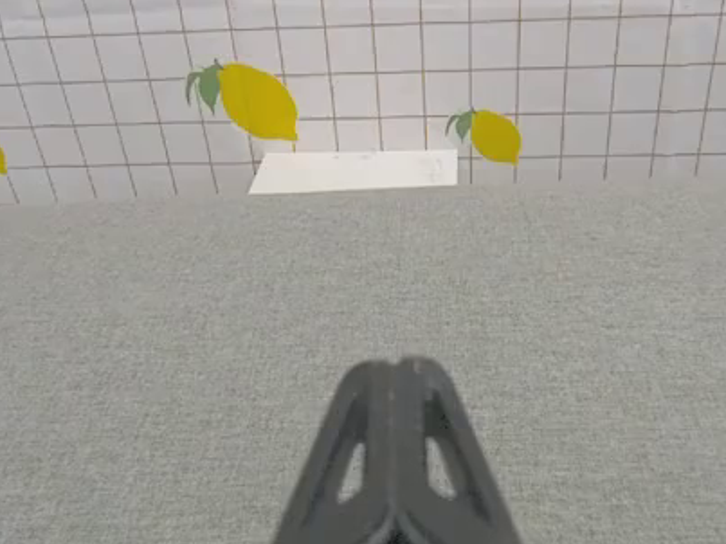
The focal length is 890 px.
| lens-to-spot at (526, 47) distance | 90.0 centimetres |
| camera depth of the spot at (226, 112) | 96.6 centimetres |
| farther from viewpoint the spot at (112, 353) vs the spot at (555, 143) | the spot at (555, 143) |
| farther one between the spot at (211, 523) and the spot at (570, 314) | the spot at (570, 314) |
